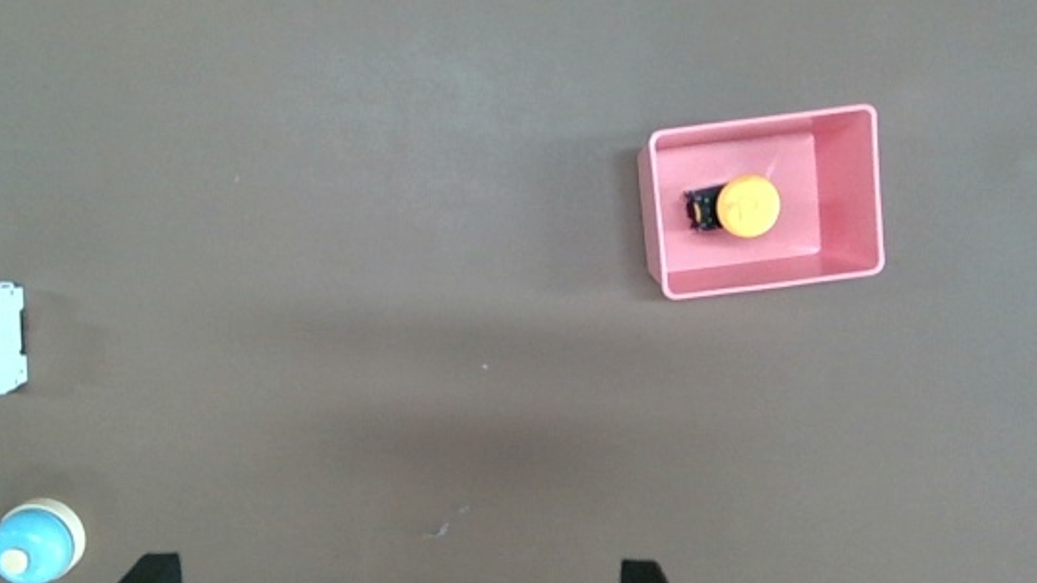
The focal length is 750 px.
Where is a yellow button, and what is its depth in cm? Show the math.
Pixel: (749, 202)
Endpoints: (716, 206), (780, 206)
Span in pixels = 780 − 716 = 64 px
Physical span ≈ 3.9 cm
Distance = focal length × physical span / span in pixels = 750 × 3.9 / 64 = 45.7 cm
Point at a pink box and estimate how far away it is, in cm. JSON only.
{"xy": [818, 154], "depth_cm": 53.6}
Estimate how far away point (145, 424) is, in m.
0.576
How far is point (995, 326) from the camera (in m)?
0.555
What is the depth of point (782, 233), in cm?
54.7
